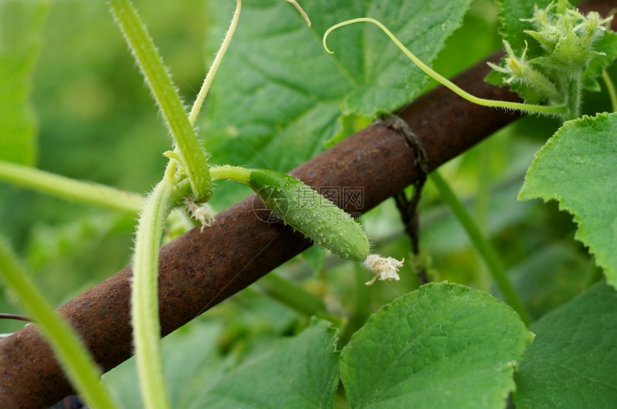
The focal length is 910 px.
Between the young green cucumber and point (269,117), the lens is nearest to the young green cucumber.
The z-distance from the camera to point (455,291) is 0.30m.
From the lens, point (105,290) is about 0.29m away.
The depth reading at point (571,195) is 0.28m.
